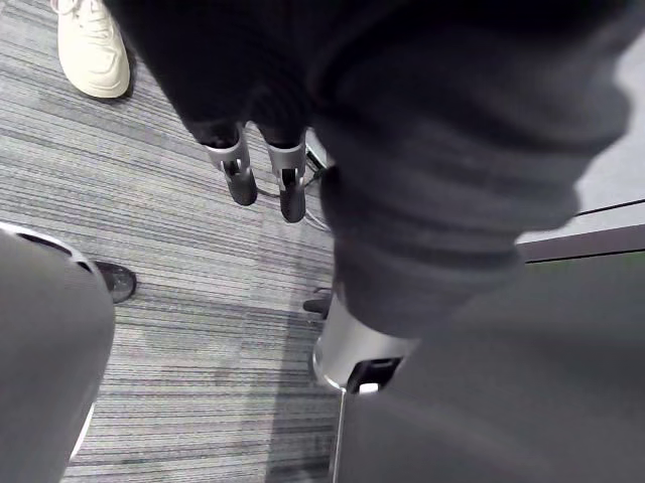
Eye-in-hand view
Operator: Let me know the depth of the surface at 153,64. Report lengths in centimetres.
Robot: Around 6.8 cm
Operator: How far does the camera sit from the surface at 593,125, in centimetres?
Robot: Around 4.7 cm
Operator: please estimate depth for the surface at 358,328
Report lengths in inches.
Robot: Around 3.5 in
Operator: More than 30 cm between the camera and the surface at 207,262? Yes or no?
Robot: Yes
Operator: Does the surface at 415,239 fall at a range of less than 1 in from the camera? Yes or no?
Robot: No
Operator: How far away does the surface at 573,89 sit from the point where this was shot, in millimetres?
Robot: Around 43 mm
